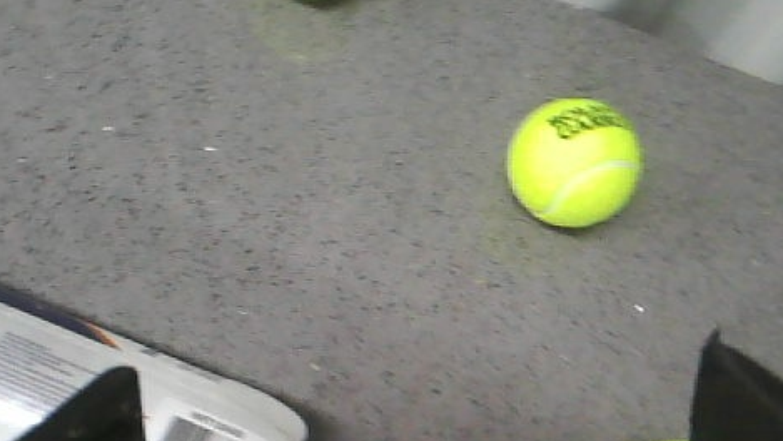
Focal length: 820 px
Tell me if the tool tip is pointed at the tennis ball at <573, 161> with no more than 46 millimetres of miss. no
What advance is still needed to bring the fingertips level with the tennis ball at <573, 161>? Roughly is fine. 289 millimetres forward.
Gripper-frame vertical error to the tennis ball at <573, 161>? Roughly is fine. 58 millimetres down.
